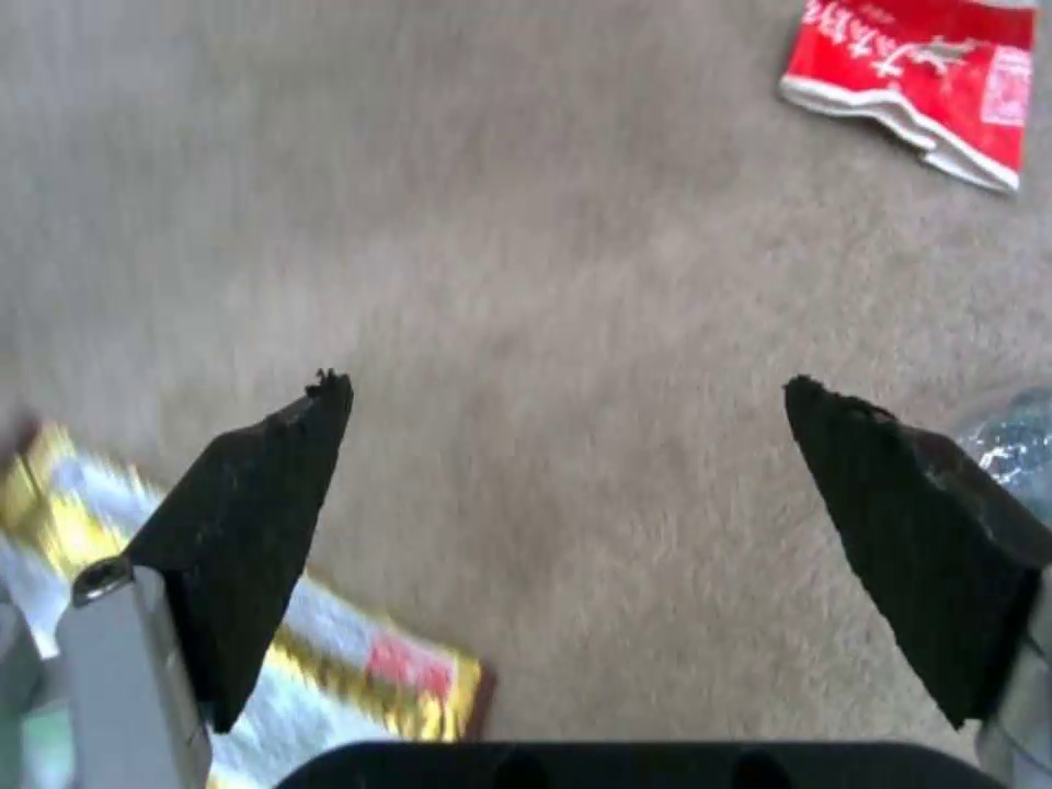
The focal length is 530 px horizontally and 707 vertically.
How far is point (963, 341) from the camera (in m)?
0.309
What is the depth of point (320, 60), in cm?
29.3
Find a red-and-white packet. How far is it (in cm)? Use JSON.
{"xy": [921, 77], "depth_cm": 34.1}
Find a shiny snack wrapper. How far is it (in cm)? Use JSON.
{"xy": [328, 670], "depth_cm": 19.7}
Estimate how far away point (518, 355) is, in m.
0.260
